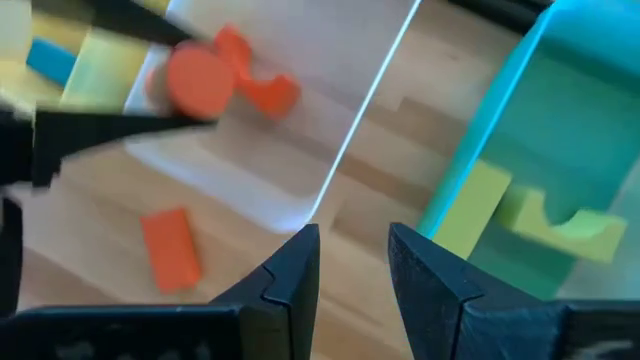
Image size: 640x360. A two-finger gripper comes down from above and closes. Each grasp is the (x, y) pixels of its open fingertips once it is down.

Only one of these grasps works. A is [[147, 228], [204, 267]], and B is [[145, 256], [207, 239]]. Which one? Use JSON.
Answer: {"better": "B", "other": "finger_hits_object"}

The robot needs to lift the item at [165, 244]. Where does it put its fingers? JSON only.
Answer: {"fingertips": [[145, 253], [206, 241]]}

